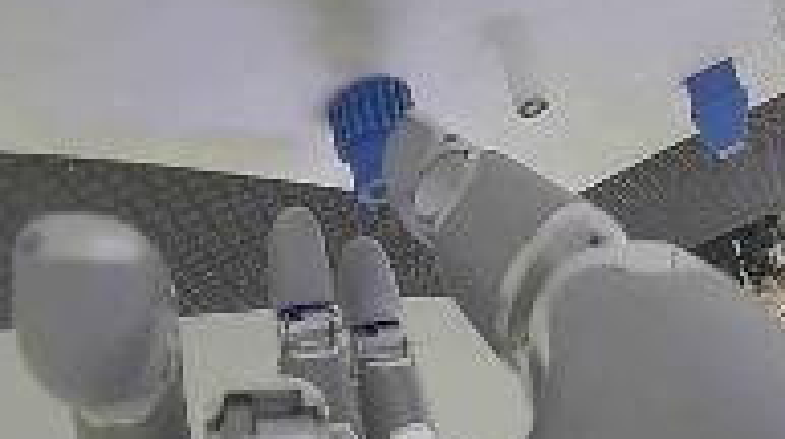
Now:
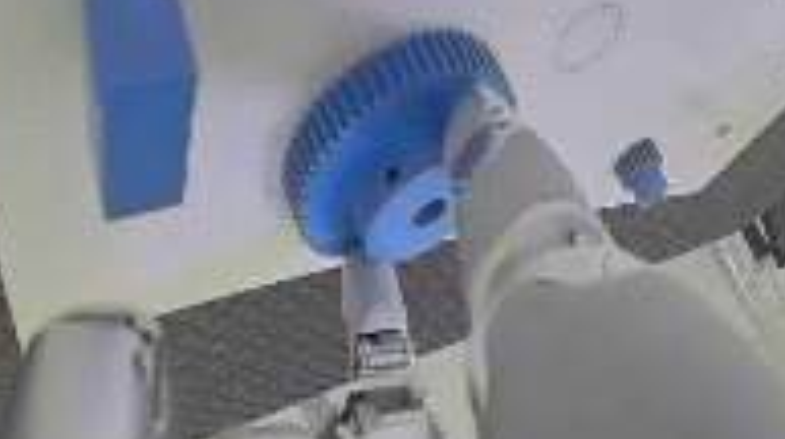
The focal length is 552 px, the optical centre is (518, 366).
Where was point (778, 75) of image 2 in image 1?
[665, 78]
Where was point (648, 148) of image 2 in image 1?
[397, 91]
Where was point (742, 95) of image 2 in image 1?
[599, 80]
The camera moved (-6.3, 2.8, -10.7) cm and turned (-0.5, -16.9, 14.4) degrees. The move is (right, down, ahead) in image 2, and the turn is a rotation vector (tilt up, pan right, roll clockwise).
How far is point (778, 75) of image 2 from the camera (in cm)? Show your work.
Match in image 1: (665, 78)
Lens distortion: too large to triangulate
Estimated depth ~ 26.8 cm
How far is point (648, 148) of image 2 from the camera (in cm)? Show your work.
Match in image 1: (397, 91)
Lens distortion: too large to triangulate
Estimated depth ~ 23.9 cm
